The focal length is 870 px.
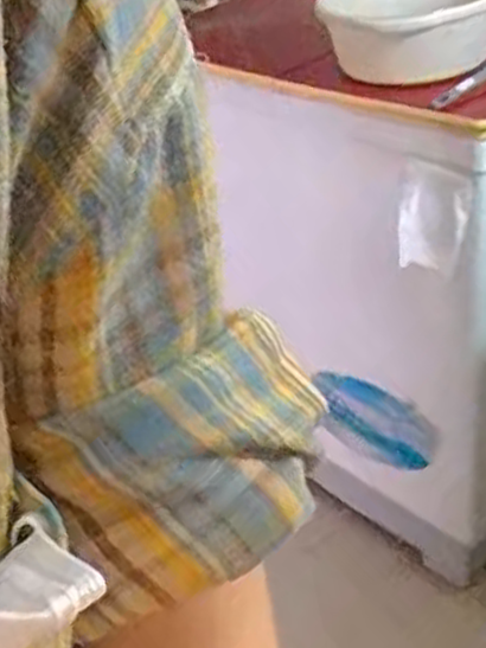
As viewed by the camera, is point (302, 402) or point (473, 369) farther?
point (473, 369)

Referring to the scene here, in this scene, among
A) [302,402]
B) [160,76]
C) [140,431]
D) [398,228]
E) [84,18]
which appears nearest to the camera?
[84,18]

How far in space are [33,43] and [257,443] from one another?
0.129 metres

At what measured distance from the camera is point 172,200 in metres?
0.238

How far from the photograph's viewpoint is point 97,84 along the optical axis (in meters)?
0.203

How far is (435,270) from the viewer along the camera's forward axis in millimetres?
1201

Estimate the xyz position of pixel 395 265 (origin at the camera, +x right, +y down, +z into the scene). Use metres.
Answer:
(0.211, -0.085, 1.253)

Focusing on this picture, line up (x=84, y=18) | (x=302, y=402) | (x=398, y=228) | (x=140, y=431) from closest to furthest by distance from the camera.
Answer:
(x=84, y=18)
(x=140, y=431)
(x=302, y=402)
(x=398, y=228)

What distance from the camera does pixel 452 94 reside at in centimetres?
108.9

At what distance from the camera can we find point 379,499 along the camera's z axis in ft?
5.198

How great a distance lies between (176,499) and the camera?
24.8 centimetres

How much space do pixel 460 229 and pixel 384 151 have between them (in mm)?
151

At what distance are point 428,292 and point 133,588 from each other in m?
1.027

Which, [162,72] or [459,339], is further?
[459,339]

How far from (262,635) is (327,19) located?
1104mm

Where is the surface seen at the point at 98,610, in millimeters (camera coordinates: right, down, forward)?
(-42, 80, 256)

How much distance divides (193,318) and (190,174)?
0.042 metres

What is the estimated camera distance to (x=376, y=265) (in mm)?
1287

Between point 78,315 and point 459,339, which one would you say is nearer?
point 78,315

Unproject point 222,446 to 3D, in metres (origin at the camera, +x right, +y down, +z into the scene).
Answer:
(-0.006, 0.033, 0.251)

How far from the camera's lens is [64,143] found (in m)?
0.208

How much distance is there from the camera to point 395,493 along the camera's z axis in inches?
60.23
